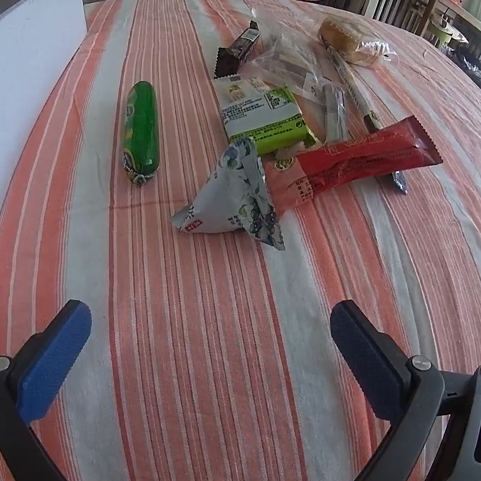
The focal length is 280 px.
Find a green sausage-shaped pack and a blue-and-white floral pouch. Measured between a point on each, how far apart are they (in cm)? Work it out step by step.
Green sausage-shaped pack: at (140, 132), depth ≈ 16.9 cm
Blue-and-white floral pouch: at (234, 196), depth ≈ 13.8 cm
Gap in the image plane ≈ 7.1 cm
Depth gap = 16.9 - 13.8 = 3.1 cm
Total distance = sqrt(gap in the image plane^2 + depth gap^2) = sqrt(7.1^2 + 3.1^2) = 7.7 cm
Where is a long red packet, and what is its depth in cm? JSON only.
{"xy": [358, 163], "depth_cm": 15.2}
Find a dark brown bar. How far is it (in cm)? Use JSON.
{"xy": [236, 50], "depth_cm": 23.6}
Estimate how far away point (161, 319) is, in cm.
13.4
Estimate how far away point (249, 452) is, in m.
0.101
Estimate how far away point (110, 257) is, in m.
0.149
